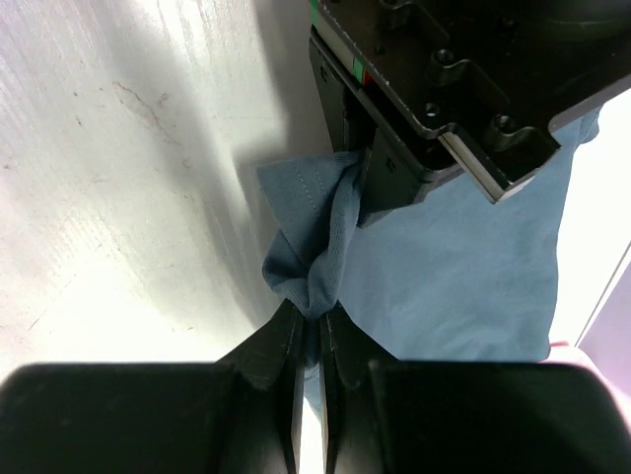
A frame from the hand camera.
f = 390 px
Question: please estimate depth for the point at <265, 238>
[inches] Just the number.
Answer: 7.4

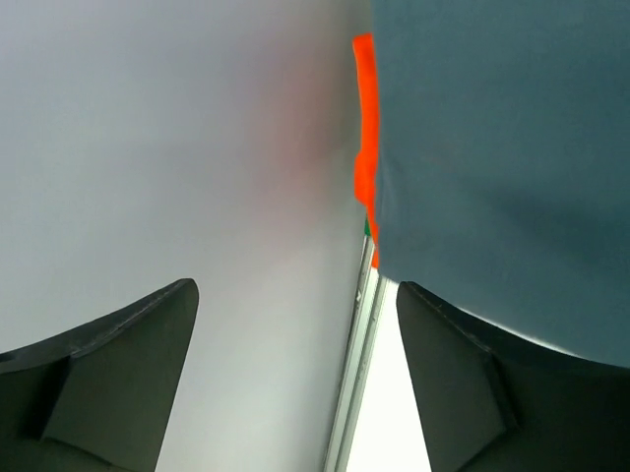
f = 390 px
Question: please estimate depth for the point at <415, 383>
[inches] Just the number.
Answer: 5.1

